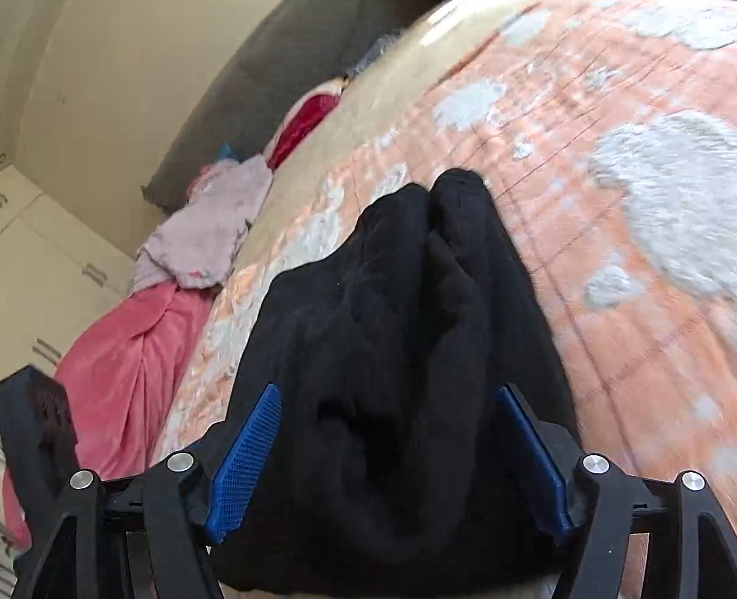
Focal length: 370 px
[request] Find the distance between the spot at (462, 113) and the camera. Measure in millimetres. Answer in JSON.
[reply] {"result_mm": 358}
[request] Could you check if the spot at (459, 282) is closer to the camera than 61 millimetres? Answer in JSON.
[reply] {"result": false}
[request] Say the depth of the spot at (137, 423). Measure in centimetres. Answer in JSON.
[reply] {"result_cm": 66.5}
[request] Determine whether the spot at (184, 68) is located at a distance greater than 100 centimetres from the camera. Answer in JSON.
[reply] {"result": true}
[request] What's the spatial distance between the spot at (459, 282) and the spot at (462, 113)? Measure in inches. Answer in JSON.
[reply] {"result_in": 11.7}
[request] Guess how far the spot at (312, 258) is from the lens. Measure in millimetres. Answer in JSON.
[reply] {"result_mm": 453}
